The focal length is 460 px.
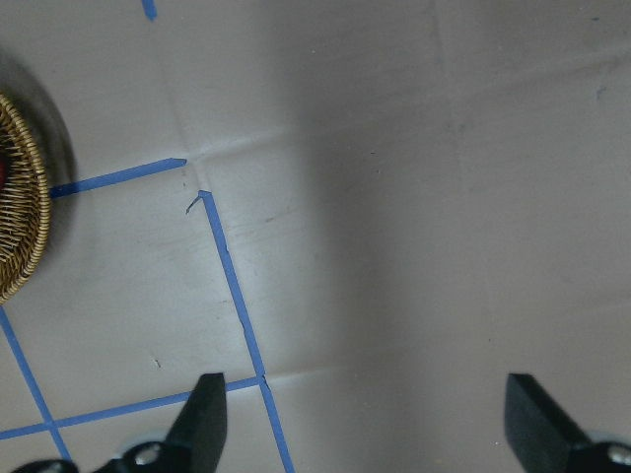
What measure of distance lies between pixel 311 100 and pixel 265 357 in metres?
0.26

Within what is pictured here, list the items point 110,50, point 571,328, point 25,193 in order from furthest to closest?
point 571,328
point 25,193
point 110,50

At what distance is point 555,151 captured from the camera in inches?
16.83

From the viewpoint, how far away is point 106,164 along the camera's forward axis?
42.0 centimetres

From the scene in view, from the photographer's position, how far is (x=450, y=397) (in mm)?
503

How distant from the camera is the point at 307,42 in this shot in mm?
394

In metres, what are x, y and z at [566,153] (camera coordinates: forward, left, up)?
(0.428, -0.226, 0.078)

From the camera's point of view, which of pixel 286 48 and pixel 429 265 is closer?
pixel 286 48

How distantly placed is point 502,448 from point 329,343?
0.789 feet

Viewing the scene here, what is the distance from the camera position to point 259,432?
1.672 ft

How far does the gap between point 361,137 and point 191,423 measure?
1.115 feet

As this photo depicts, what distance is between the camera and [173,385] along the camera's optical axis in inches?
19.29

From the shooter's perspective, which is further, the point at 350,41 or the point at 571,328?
the point at 571,328

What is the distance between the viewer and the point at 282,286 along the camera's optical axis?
18.10 inches

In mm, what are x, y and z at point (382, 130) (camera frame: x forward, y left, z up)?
(417, -52, 96)

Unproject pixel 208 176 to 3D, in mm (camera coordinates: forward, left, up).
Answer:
(426, 107, 55)

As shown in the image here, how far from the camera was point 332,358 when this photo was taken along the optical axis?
1.589 ft

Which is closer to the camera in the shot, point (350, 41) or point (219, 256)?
point (350, 41)

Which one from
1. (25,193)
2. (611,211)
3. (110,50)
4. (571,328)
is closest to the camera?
(110,50)

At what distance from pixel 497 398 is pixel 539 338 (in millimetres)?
82

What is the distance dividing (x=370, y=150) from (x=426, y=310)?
175mm

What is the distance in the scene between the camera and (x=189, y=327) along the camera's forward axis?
0.47m

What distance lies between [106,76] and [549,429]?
1.376ft
